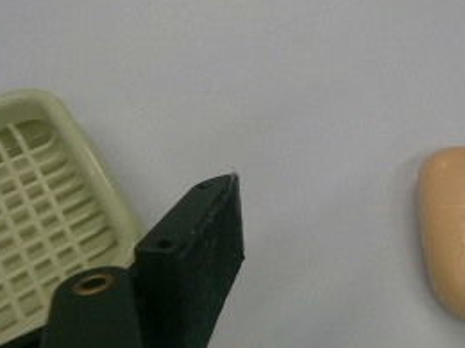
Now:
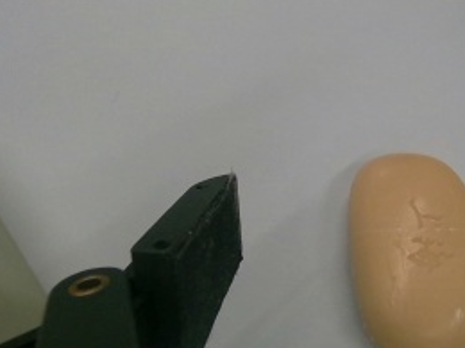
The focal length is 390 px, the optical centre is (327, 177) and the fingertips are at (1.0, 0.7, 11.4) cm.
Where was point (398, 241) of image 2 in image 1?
out of view
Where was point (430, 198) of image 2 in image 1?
out of view
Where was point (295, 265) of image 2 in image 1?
[369, 235]
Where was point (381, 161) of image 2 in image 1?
[443, 153]
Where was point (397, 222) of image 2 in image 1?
[464, 200]
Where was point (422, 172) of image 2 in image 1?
out of view
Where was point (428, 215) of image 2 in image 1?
out of view
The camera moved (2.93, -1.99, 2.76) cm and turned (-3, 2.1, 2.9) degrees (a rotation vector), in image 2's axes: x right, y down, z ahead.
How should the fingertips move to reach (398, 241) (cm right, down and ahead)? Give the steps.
Same point in image 1: out of view, so can't triangulate
Depth by eye ≈ 15.4 cm
Right of the camera = (x - centre x) × depth / focal length = (398 - 327) × 15.4 / 390 = 2.8 cm
Down from the camera = (y - centre y) × depth / focal length = (241 - 177) × 15.4 / 390 = 2.5 cm
From the fingertips = (right, down, depth) - fingertips = (2.8, 2.5, 15.4) - (1.0, 0.7, 11.4) = (1.8, 1.8, 4.0) cm
Would the fingertips close on that exact spot? no
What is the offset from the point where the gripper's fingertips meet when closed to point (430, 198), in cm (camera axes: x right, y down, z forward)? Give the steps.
Same point in image 1: out of view, so can't triangulate
Depth by eye ≈ 16.4 cm
Right of the camera = (x - centre x) × depth / focal length = (430 - 327) × 16.4 / 390 = 4.3 cm
Down from the camera = (y - centre y) × depth / focal length = (198 - 177) × 16.4 / 390 = 0.9 cm
From the fingertips = (right, down, depth) - fingertips = (4.3, 0.9, 16.4) - (1.0, 0.7, 11.4) = (3.3, 0.2, 5.0) cm
Would the fingertips close on that exact spot? no
